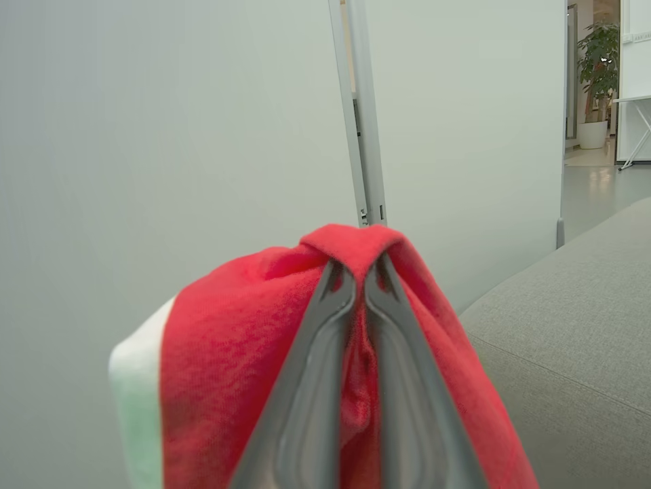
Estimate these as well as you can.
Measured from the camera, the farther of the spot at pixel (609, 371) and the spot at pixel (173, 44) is the spot at pixel (173, 44).
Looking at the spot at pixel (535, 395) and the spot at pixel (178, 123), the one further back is the spot at pixel (178, 123).
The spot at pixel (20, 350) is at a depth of 447 millimetres.
